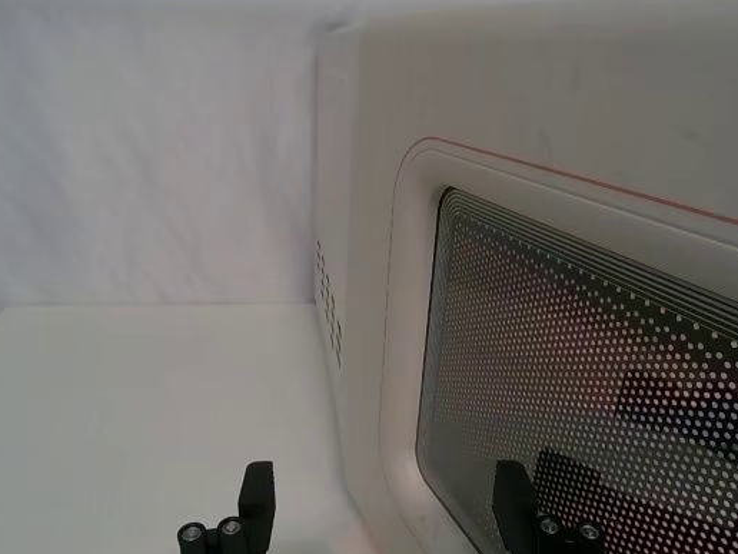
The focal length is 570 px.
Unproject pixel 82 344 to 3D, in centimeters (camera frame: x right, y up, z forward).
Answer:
(-24.3, -5.7, 47.1)

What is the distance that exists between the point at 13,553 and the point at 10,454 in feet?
0.28

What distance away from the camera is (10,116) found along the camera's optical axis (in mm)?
474

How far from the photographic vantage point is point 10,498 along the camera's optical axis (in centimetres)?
29.9

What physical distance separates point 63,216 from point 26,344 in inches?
4.79

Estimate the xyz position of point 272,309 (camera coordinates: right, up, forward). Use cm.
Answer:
(-9.6, -3.3, 56.0)

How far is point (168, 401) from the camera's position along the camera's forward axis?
397mm

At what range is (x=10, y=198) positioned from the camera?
0.50m

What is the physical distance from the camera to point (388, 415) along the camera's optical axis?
254mm

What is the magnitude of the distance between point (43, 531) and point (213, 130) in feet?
1.13

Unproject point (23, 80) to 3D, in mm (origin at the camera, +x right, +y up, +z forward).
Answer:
(-289, 164, 465)

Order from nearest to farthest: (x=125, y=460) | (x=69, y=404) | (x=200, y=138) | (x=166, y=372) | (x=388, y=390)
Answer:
1. (x=388, y=390)
2. (x=125, y=460)
3. (x=69, y=404)
4. (x=166, y=372)
5. (x=200, y=138)

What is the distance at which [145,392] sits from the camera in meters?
0.41

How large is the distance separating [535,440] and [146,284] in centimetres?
46.2

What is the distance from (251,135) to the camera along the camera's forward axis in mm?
508

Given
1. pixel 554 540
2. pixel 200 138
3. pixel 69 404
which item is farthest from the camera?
pixel 200 138

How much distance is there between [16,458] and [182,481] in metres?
0.10

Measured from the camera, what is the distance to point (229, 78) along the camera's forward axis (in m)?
0.49

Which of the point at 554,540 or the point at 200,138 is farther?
the point at 200,138

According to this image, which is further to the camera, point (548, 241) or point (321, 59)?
point (321, 59)

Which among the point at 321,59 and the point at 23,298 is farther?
the point at 23,298

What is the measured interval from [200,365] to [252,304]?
13.1 centimetres

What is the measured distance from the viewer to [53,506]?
0.30 metres
